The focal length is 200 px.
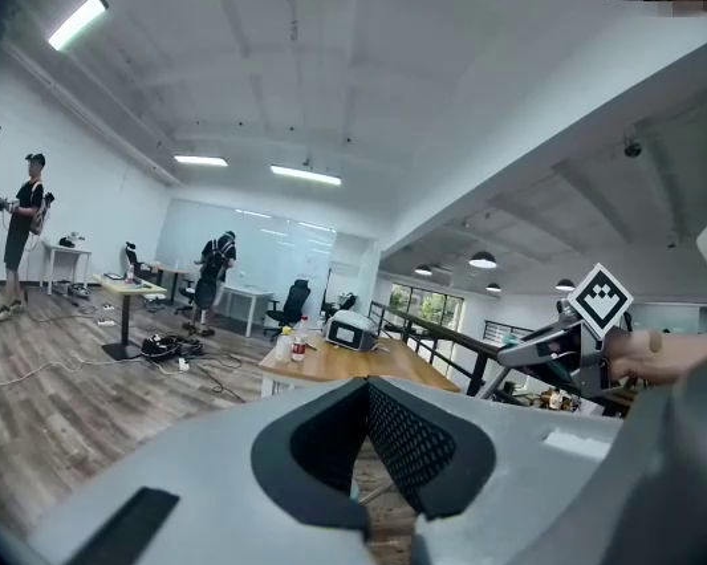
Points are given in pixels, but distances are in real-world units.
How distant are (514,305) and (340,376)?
322.23 inches

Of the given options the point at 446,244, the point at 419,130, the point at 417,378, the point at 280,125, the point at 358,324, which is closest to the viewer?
the point at 417,378

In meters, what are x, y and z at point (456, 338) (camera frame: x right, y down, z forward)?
(0.775, 0.433, 1.372)

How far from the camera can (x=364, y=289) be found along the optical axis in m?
4.944

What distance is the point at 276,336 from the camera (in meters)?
3.721

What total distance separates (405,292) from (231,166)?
257.04 inches

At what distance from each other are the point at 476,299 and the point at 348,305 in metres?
5.315

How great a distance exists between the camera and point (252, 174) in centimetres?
425.7

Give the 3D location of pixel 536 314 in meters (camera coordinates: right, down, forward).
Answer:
(6.176, 1.169, 5.233)

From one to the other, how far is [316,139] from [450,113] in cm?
251.1

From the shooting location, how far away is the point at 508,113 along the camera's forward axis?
3.141 ft

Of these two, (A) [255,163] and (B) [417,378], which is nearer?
(B) [417,378]

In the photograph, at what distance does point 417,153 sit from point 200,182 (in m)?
5.176

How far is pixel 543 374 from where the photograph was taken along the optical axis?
0.675 ft

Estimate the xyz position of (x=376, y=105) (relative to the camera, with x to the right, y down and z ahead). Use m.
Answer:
(0.291, -2.609, 2.336)

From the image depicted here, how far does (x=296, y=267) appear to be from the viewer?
14.193 ft

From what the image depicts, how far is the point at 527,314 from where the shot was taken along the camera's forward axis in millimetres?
5628

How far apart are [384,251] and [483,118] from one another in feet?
10.514

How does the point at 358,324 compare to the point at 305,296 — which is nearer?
the point at 358,324

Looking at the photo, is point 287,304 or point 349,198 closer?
point 287,304

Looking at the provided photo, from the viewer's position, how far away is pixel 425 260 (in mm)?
6642

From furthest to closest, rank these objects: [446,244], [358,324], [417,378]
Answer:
1. [446,244]
2. [358,324]
3. [417,378]

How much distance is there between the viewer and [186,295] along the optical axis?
128.56 inches
